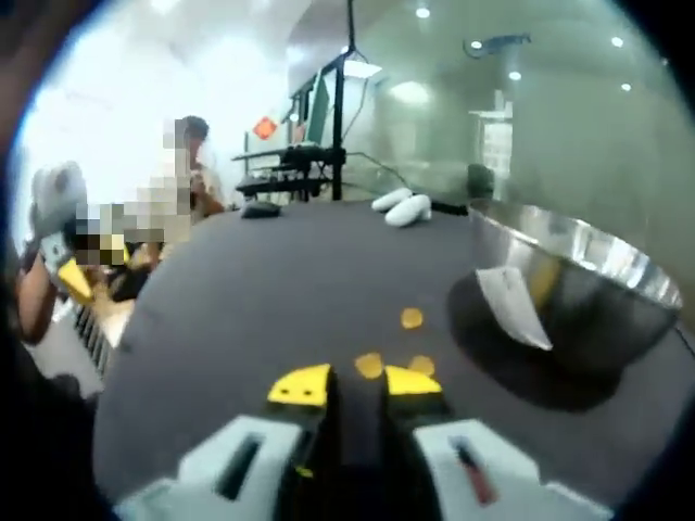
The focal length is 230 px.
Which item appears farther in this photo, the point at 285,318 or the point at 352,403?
the point at 285,318

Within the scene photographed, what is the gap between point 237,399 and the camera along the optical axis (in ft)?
0.32

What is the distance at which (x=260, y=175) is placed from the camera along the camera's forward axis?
1.61 metres

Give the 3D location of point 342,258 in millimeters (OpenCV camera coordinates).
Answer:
(-18, -4, 269)

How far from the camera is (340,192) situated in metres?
0.83

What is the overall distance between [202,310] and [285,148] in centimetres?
57.5

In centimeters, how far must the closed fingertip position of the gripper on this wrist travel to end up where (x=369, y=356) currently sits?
0.9

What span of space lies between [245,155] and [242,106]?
318.2 centimetres

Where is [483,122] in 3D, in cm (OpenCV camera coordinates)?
(34.0, -38.0, 46.1)

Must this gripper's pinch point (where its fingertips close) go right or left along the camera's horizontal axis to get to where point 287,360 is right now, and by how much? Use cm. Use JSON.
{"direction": "left", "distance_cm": 5.5}

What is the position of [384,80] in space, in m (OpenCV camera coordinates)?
(0.119, -0.796, 0.759)

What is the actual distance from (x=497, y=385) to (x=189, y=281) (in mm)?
299

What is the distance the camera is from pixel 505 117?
397 mm

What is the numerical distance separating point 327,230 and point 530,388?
0.34 meters

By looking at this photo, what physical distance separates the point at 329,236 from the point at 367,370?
250mm

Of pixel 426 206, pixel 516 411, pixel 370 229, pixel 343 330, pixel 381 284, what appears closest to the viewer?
pixel 516 411

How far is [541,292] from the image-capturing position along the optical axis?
0.07m

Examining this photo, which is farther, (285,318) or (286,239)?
(286,239)

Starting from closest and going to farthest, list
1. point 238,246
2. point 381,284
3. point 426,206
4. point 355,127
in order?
point 381,284, point 238,246, point 426,206, point 355,127

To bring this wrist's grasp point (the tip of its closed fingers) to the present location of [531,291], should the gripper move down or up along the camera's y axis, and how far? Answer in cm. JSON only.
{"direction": "up", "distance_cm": 4.3}

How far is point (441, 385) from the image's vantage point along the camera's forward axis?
0.11m

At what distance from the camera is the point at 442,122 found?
58.9cm

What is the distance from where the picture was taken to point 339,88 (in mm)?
633

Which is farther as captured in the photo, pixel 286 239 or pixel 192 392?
pixel 286 239

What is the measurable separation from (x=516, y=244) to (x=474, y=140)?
1.991ft

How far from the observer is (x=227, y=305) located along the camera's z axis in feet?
0.58

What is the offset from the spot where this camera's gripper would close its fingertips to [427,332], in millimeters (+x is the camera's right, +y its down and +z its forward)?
(39, -5, 27)
